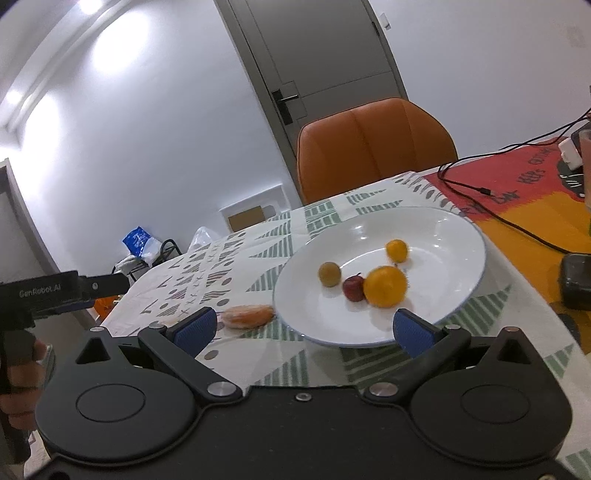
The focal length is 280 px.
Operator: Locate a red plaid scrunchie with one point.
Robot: This image doesn't seem to have a red plaid scrunchie in it.
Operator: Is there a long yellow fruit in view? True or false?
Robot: False.
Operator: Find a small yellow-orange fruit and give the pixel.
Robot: [396, 250]
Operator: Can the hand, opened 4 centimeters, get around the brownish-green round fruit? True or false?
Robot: True.
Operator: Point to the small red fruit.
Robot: [354, 288]
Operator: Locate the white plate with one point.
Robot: [457, 236]
